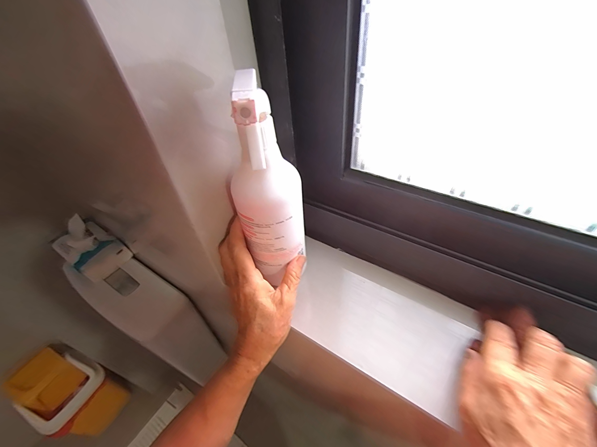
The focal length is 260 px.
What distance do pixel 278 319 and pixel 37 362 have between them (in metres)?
1.176

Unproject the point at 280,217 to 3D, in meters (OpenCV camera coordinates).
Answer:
(-0.017, -0.005, 0.250)

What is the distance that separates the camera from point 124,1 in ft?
0.550

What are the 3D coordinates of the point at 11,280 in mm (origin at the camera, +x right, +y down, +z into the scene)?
(-1120, 224, 1032)

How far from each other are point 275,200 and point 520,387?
23.6 centimetres

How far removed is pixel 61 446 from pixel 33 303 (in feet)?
2.335

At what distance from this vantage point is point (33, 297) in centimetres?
105.3

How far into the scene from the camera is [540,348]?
8.49 inches

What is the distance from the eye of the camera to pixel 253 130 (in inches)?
7.21

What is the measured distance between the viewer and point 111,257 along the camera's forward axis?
0.564 meters

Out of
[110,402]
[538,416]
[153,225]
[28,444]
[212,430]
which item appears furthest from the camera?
[28,444]

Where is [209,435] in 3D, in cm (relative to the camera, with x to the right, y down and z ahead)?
(-9.1, 21.6, 26.9)

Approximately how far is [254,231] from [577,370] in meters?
0.286

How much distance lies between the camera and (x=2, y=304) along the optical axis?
1017 mm

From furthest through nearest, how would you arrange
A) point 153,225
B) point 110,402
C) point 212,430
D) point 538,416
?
point 110,402 > point 153,225 > point 212,430 > point 538,416

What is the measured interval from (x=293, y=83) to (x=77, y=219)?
620 mm

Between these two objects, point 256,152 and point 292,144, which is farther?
point 292,144

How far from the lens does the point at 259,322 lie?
0.261m

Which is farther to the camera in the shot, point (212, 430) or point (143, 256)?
point (143, 256)

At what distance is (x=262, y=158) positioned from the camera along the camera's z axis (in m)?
0.190

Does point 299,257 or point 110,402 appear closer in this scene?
point 299,257

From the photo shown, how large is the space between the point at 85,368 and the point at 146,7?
1.244 m

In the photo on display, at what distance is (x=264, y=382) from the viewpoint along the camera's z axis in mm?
1088
